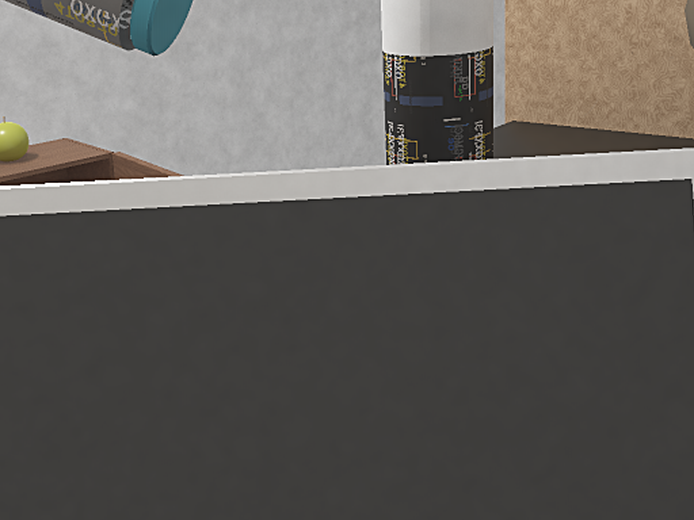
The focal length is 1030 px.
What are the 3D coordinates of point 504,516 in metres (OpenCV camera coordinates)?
(0.044, 0.071, 0.289)

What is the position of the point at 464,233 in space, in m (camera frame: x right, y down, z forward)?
(0.033, -0.008, 0.295)

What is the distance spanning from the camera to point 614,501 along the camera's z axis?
0.290m

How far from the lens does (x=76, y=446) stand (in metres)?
0.290

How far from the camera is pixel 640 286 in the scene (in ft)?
0.966

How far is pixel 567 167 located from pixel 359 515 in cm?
11.5

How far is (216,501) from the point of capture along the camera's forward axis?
0.949 ft

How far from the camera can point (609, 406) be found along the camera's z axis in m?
0.292

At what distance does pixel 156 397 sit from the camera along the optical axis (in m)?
0.291

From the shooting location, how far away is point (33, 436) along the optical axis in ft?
0.952

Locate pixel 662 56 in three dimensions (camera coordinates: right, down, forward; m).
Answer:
(0.342, -0.222, 1.137)

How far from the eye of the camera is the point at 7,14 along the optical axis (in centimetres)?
274.6

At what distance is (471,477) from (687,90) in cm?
93.7

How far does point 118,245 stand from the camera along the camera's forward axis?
295 mm
